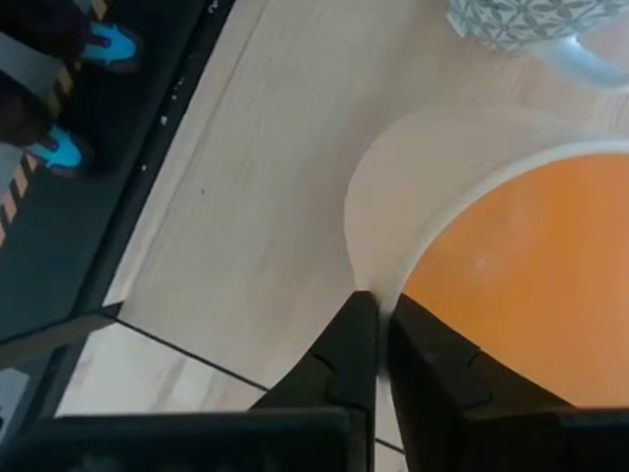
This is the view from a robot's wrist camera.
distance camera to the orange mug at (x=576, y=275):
13.9 cm
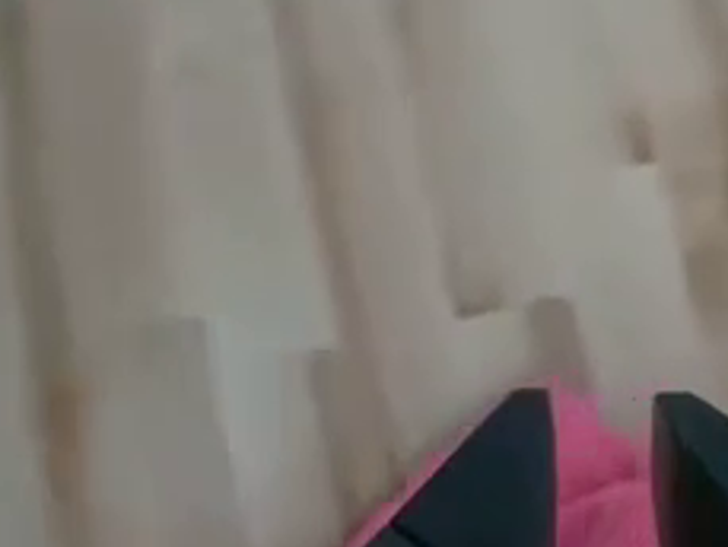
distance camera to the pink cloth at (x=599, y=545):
34.1 cm
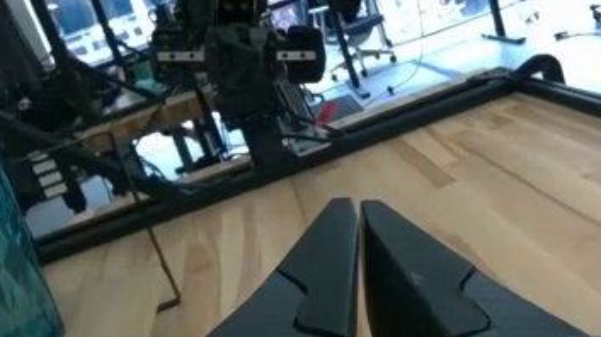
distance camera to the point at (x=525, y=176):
54.7 cm
